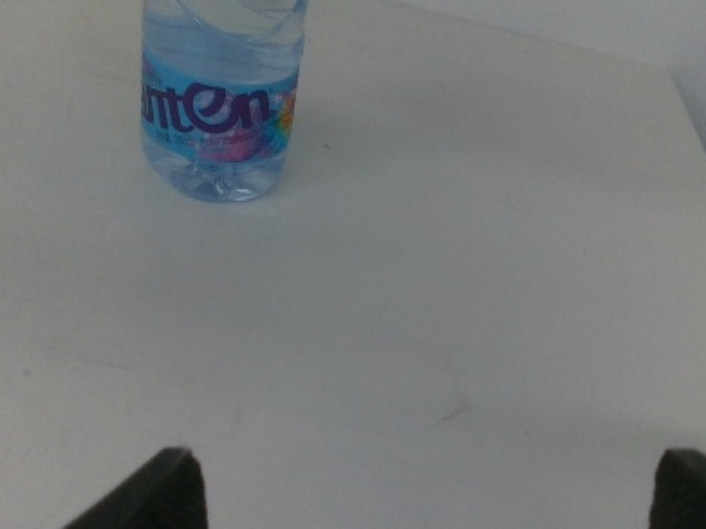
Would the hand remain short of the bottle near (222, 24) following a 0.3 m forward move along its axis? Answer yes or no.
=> No
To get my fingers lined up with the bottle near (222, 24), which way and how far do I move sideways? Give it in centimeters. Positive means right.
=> -7.4
